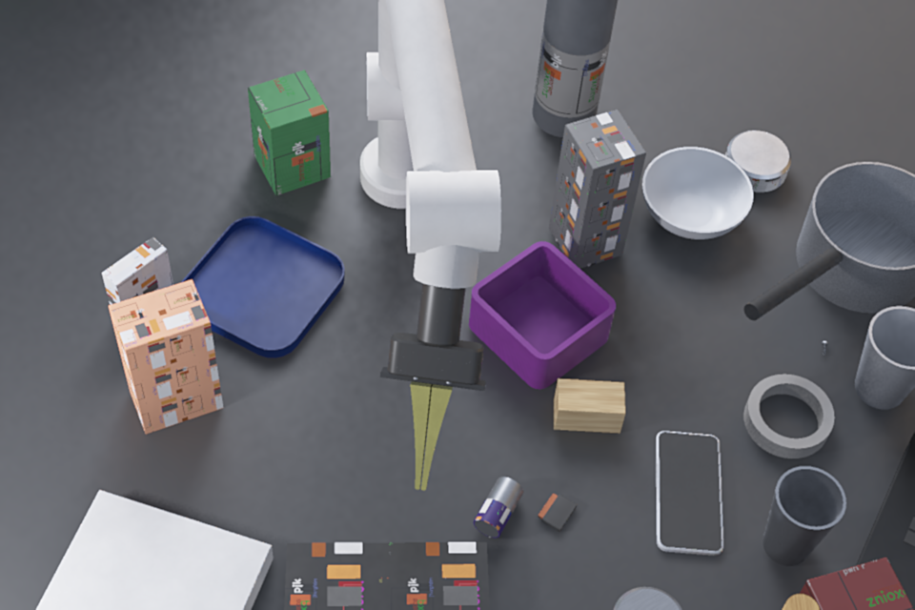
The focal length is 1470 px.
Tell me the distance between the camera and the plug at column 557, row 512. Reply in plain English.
From the look of it, the plug at column 557, row 512 is 1.6 m from the camera.
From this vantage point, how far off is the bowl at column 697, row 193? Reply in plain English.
Measured from the camera, the bowl at column 697, row 193 is 1.9 m away.
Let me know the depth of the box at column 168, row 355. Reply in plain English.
Along the camera's viewing axis, the box at column 168, row 355 is 1.6 m out.
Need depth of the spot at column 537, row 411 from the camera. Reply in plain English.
The range from the camera to the spot at column 537, row 411 is 1.7 m.
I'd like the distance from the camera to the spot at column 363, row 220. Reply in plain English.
The spot at column 363, row 220 appears at a camera distance of 1.9 m.
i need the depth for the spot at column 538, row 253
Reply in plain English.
The spot at column 538, row 253 is at a depth of 1.8 m.
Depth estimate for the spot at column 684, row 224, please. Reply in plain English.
The z-distance from the camera to the spot at column 684, row 224 is 1.9 m.
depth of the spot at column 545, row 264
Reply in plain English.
The estimated depth of the spot at column 545, row 264 from the camera is 1.8 m.
